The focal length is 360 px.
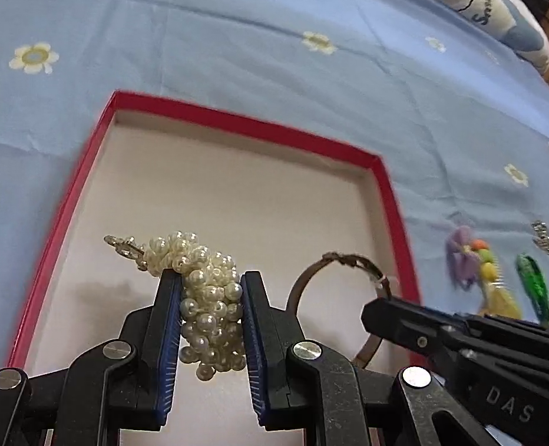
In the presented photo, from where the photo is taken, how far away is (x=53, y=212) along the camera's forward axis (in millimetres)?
183

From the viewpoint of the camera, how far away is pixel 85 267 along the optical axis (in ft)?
0.57

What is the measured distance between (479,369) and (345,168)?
0.20m

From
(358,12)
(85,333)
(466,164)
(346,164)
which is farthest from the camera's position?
(358,12)

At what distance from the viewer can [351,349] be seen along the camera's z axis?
210mm

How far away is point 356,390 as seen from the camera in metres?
0.07

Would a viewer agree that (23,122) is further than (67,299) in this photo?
Yes

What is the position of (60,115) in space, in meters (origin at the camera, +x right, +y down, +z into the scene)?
(-0.153, -0.077, 0.221)

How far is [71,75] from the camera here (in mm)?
245

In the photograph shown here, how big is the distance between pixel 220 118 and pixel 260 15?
23.4 cm

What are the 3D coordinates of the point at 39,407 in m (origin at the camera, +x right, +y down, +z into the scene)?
(-0.048, 0.042, 0.059)

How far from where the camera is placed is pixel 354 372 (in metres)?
0.08

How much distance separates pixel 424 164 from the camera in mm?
348

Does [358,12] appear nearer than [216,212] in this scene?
No

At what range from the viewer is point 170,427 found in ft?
0.49

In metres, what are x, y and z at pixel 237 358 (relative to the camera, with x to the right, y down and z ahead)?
(-0.010, 0.042, 0.106)

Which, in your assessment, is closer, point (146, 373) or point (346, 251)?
point (146, 373)

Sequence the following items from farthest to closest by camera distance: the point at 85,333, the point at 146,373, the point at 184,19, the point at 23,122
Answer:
the point at 184,19
the point at 23,122
the point at 85,333
the point at 146,373

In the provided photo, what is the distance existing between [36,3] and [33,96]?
0.17 meters

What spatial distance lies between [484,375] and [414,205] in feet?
0.71

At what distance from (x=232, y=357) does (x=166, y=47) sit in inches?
11.79

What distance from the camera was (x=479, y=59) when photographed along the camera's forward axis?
67.8 centimetres

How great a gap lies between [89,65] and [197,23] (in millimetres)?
139
